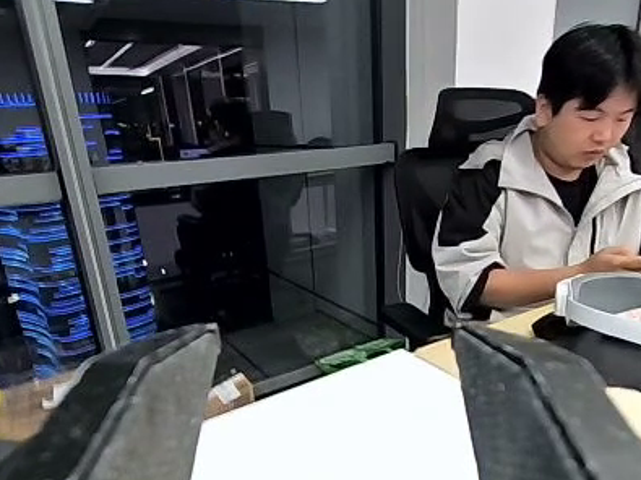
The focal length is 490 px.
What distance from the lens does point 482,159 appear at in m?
1.109

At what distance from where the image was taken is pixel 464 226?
3.560 feet

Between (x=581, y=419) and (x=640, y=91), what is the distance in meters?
1.108

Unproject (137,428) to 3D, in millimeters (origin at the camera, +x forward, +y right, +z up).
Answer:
(65, -25, -26)

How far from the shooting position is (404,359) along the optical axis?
0.670 metres

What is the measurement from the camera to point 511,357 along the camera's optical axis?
0.074 metres

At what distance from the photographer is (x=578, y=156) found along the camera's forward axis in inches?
40.51

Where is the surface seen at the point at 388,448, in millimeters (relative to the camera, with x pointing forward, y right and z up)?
(485, 71, -216)

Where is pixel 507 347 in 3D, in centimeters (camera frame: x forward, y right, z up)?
(7.7, 3.0, -1.7)

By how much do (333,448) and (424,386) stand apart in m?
0.160

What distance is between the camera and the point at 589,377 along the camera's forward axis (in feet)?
0.217

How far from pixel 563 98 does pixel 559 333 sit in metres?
0.535

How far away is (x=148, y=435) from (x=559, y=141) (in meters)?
1.114

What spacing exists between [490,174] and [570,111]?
0.185 metres

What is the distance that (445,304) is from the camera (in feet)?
3.782

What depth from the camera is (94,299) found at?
4.507 ft

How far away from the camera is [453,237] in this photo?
109.5 centimetres

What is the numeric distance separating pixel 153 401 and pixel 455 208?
1.098 metres
